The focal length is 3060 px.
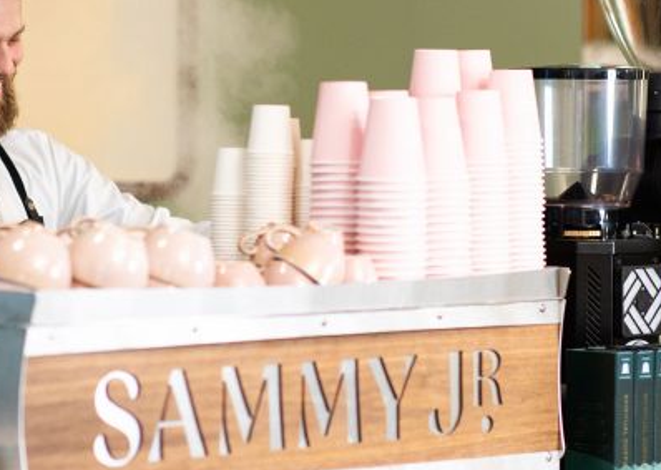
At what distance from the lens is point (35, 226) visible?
3.06 m

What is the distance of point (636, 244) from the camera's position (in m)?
3.99

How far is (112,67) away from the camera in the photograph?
6.25 meters

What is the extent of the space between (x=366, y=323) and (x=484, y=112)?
410mm

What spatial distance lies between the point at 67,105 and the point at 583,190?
88.3 inches

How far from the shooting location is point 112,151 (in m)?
6.28

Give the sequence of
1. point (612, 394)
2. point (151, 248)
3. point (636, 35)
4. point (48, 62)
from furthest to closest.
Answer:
point (48, 62) → point (636, 35) → point (612, 394) → point (151, 248)

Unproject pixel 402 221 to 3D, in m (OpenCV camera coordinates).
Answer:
(0.08, -0.01, 3.41)

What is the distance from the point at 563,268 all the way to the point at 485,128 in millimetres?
227

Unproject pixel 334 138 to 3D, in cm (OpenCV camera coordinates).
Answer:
(0, -11, 351)

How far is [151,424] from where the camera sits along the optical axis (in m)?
2.99

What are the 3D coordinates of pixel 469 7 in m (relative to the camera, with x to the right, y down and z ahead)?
(0.33, -0.54, 7.19)

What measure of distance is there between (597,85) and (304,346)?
3.47 ft

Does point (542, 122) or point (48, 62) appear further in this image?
point (48, 62)

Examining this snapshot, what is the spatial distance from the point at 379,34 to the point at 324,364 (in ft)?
12.4

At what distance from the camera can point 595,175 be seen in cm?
416

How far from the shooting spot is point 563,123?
4.13m

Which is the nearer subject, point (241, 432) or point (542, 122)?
point (241, 432)

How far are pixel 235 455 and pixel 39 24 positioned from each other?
3141 millimetres

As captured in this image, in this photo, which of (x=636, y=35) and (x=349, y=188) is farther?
(x=636, y=35)

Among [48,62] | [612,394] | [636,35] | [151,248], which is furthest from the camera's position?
[48,62]

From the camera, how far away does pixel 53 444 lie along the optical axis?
9.44 ft

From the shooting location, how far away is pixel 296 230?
3381mm
